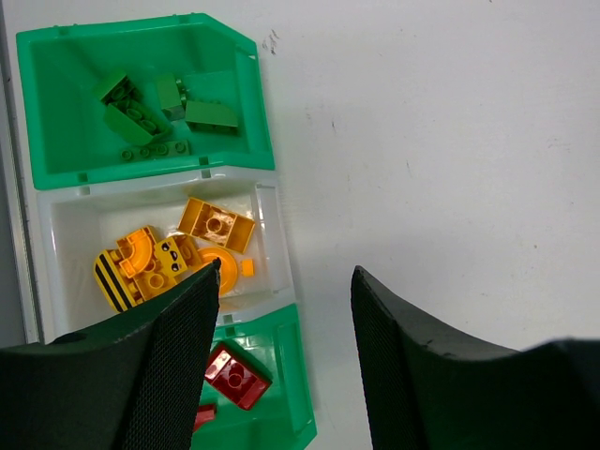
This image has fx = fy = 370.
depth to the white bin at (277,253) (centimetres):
32.1
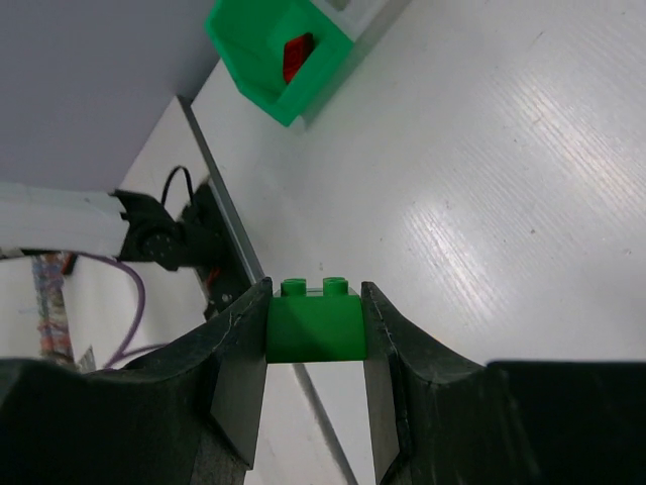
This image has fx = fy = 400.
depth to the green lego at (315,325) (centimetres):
12.8
